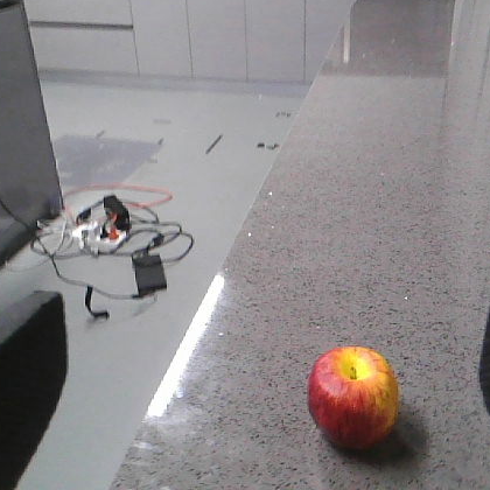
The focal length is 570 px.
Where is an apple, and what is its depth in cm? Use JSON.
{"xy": [352, 394], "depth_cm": 42.8}
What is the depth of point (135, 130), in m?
3.479
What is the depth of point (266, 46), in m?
3.914
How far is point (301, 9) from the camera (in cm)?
375.1
